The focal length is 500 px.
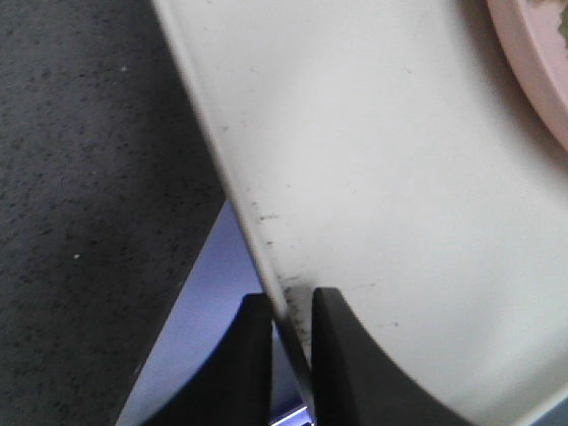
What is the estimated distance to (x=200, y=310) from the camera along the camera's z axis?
0.24 metres

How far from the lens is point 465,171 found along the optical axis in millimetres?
153

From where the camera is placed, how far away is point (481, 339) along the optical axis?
0.15 metres

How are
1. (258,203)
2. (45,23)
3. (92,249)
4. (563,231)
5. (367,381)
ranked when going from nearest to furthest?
(367,381)
(258,203)
(563,231)
(92,249)
(45,23)

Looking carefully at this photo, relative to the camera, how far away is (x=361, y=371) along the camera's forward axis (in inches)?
3.21

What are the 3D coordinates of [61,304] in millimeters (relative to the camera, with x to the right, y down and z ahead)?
(-96, 39, 220)

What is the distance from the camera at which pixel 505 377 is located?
154 mm

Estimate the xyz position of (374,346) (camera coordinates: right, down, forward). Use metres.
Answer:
(0.016, 0.024, 0.090)

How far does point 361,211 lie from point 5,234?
164mm

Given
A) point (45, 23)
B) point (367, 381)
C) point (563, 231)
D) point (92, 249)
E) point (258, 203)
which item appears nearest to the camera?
point (367, 381)

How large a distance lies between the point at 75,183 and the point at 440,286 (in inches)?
6.70

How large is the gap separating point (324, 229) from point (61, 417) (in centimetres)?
14.7

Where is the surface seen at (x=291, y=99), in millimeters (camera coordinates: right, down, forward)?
(2, -31, 136)

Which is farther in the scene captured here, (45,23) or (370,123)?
(45,23)

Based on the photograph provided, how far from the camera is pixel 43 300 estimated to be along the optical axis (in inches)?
8.60

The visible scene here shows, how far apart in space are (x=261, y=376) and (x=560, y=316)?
12.0cm

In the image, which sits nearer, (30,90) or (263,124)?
(263,124)

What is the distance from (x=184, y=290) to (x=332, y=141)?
127 millimetres

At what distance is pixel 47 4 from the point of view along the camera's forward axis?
25.4cm

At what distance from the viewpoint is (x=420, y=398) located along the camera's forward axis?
74 mm

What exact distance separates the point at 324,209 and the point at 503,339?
70mm

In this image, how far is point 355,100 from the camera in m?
0.14

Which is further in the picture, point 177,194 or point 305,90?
point 177,194
